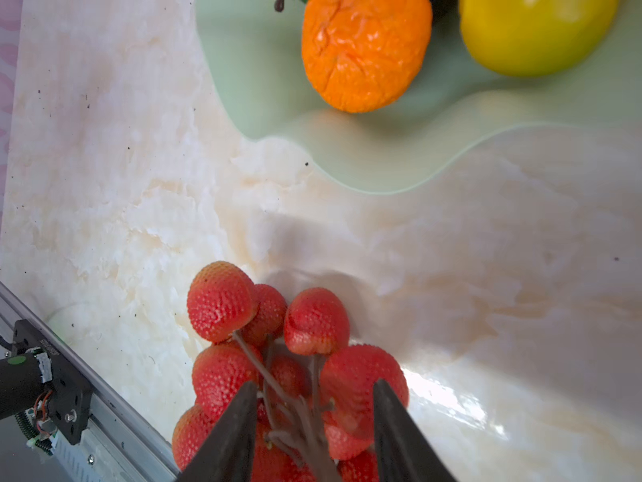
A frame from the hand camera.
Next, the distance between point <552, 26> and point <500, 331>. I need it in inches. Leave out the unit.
4.6
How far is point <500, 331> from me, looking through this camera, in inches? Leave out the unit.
5.4
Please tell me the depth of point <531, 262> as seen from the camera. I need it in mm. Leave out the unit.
131
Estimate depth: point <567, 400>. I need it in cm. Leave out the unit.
12.6
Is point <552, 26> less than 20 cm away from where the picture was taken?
yes
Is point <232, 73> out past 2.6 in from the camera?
yes
